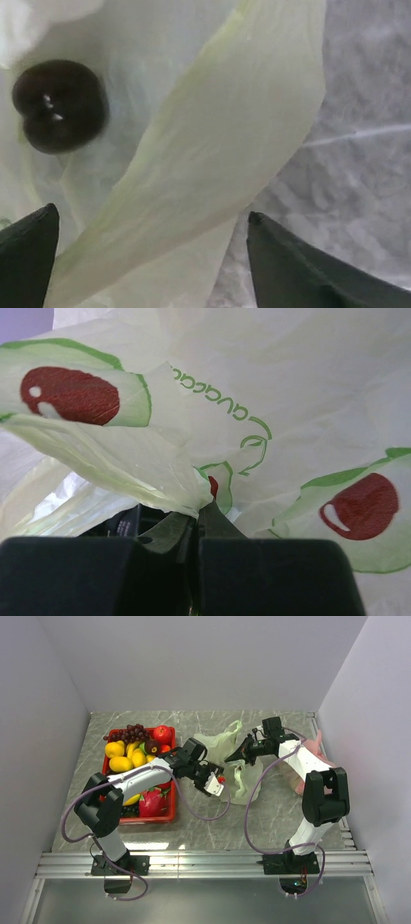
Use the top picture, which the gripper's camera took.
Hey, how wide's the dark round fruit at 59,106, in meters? 0.057 meters.
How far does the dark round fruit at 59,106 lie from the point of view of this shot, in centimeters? 25.8 centimeters.
